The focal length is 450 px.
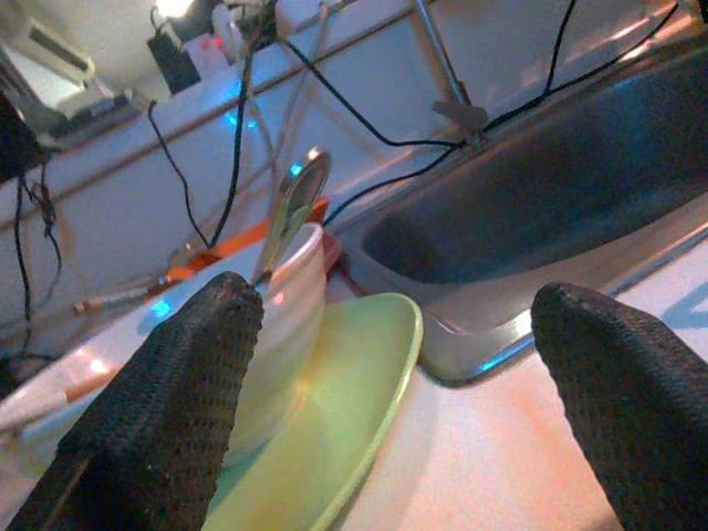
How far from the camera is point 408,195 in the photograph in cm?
55.5

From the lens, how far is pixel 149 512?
0.06m

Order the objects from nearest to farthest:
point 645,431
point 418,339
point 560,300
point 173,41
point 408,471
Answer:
point 645,431 → point 560,300 → point 408,471 → point 418,339 → point 173,41

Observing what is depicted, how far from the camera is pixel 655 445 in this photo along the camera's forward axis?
0.213ft

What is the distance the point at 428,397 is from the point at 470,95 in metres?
0.57

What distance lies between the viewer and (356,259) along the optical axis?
40.1 cm

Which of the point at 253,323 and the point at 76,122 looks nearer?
the point at 253,323

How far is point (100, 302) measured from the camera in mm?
558

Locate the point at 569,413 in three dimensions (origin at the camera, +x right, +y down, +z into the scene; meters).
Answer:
(0.041, 0.028, 0.087)

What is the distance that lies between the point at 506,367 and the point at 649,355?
0.10 meters

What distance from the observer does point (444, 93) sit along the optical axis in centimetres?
59.8

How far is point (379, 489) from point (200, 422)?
0.09 meters

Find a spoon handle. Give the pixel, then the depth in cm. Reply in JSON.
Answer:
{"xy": [290, 211], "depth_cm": 16.4}

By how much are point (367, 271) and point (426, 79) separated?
1.234ft

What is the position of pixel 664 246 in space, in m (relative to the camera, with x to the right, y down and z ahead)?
(0.158, -0.012, 0.230)

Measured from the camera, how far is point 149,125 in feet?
1.73

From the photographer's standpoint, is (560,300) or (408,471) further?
(408,471)

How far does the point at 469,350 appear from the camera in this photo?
0.18m
